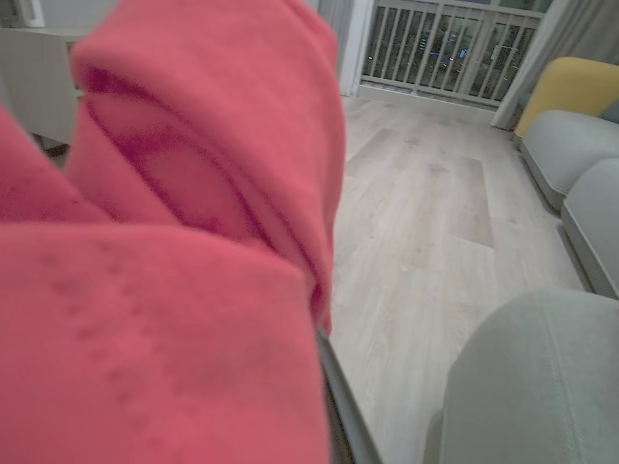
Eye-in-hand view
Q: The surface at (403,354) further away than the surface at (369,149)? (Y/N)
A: N
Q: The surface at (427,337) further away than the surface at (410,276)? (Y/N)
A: N
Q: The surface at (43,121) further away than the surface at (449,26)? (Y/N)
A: N
